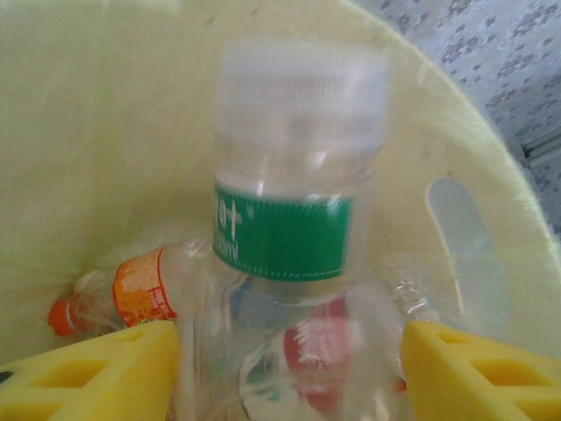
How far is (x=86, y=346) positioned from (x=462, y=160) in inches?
7.13

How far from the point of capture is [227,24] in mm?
167

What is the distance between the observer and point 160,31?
0.16 m

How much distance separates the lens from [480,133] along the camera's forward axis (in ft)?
0.56

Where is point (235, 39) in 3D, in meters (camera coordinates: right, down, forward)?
(-0.025, -0.087, 0.174)

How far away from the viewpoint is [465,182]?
181 millimetres

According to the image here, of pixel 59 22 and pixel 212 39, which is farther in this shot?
pixel 212 39

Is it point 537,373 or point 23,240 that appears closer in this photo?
point 537,373

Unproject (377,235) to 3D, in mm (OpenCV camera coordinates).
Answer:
(63, 17, 233)

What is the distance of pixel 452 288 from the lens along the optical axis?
0.647 feet

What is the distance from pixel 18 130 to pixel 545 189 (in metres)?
0.93

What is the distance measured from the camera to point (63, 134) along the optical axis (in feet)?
0.58

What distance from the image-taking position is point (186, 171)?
279 millimetres

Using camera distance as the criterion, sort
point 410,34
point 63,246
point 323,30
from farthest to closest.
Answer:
point 410,34 → point 63,246 → point 323,30

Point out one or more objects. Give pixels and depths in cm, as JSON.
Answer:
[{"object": "orange label", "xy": [131, 289], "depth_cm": 25.5}]

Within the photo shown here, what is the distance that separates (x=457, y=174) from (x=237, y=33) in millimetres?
136

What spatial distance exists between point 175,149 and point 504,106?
60.7cm

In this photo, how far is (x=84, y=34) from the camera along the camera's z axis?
0.452 ft
